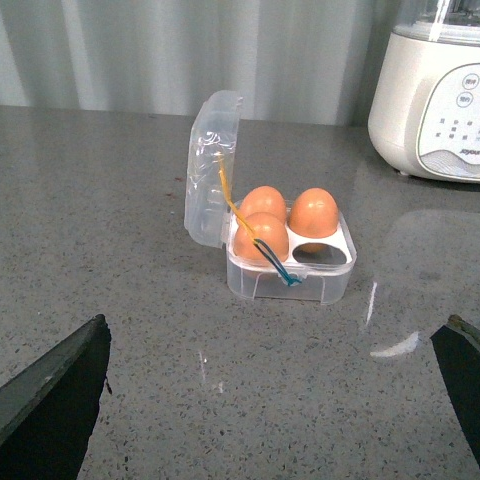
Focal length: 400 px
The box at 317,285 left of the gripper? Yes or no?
no

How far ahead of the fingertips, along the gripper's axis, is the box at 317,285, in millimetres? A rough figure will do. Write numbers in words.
one hundred sixty-nine millimetres

